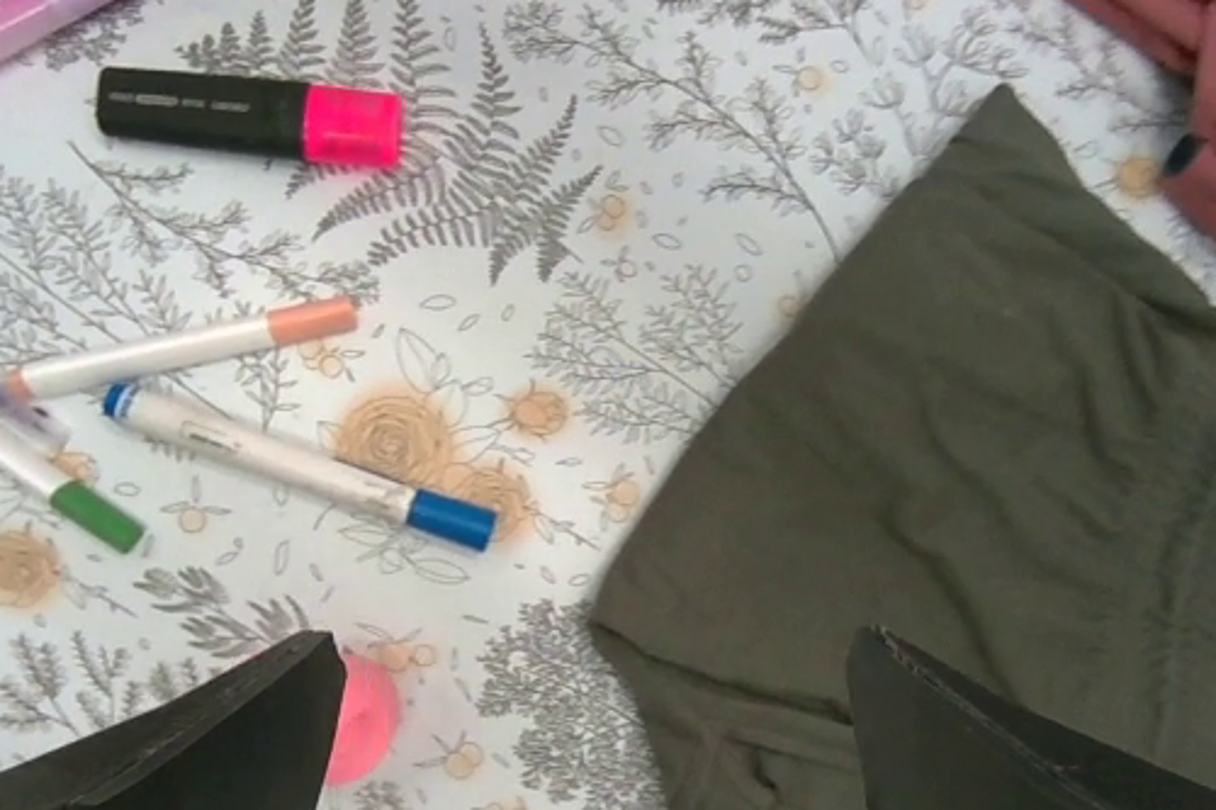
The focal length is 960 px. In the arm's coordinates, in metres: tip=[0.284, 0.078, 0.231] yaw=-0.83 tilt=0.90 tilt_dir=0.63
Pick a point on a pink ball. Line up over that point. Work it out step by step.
Pink ball: pixel (370, 701)
Going straight down, the gripper lands at: (523, 589)
Error right in the image ≈ -0.053 m
Error up in the image ≈ -0.037 m
Image right, in the arm's axes = (cos(yaw), sin(yaw)) = (cos(-0.83), sin(-0.83)) = (0.675, -0.738)
Image up, in the arm's axes = (-sin(yaw), cos(yaw)) = (0.738, 0.675)
Move = error right × image right + error up × image up = -0.053 × (0.675, -0.738) + (-0.037) × (0.738, 0.675) = (-0.063, 0.014) m
Target = tip + move = (0.284, 0.078) + (-0.063, 0.014) = (0.221, 0.092) m
Distance to move = √((-0.063)² + 0.014²) = 0.065 m
Already lined up (within 0.02 m)? 0.065 ≥ 0.02, so no
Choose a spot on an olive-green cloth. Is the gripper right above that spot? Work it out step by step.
Olive-green cloth: pixel (1008, 451)
Going straight down, the gripper lands at: (523, 589)
Error right in the image ≈ 0.180 m
Error up in the image ≈ 0.053 m
Image right, in the arm's axes = (cos(yaw), sin(yaw)) = (cos(-0.83), sin(-0.83)) = (0.675, -0.738)
Image up, in the arm's axes = (-sin(yaw), cos(yaw)) = (0.738, 0.675)
Move = error right × image right + error up × image up = 0.180 × (0.675, -0.738) + 0.053 × (0.738, 0.675) = (0.161, -0.097) m
Target = tip + move = (0.284, 0.078) + (0.161, -0.097) = (0.445, -0.019) m
Distance to move = √(0.161² + (-0.097)²) = 0.188 m
Lined up (within 0.02 m)? 0.188 ≥ 0.02, so no
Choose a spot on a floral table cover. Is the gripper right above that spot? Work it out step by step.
Floral table cover: pixel (662, 127)
Going straight down, the gripper lands at: (523, 589)
Error right in the image ≈ 0.051 m
Error up in the image ≈ 0.177 m
Image right, in the arm's axes = (cos(yaw), sin(yaw)) = (cos(-0.83), sin(-0.83)) = (0.675, -0.738)
Image up, in the arm's axes = (-sin(yaw), cos(yaw)) = (0.738, 0.675)
Move = error right × image right + error up × image up = 0.051 × (0.675, -0.738) + 0.177 × (0.738, 0.675) = (0.165, 0.082) m
Target = tip + move = (0.284, 0.078) + (0.165, 0.082) = (0.449, 0.160) m
Distance to move = √(0.165² + 0.082²) = 0.184 m
Lined up (within 0.02 m)? 0.184 ≥ 0.02, so no
